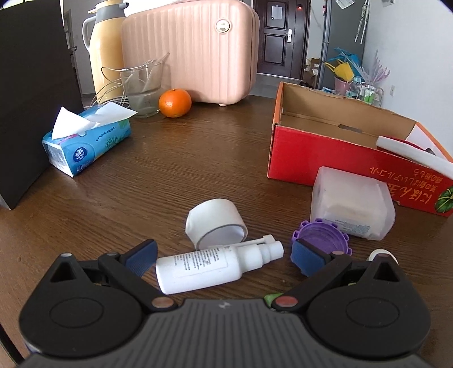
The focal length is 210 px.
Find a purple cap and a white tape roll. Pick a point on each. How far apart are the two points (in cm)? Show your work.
Purple cap: at (323, 235), depth ≈ 16.7 cm
White tape roll: at (214, 222), depth ≈ 14.9 cm
Offset across the image ≈ 9.4 cm
Depth offset = 16.7 − 14.9 = 1.8 cm
Straight-line distance = √(offset across the image² + depth offset²) = √(9.4² + 1.8²) = 9.6 cm
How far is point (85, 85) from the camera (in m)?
3.023
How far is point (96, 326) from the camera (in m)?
0.041
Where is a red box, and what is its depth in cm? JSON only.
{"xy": [318, 142], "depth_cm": 19.6}
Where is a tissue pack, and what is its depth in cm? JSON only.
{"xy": [73, 152], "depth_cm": 23.4}
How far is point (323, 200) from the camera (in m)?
0.174
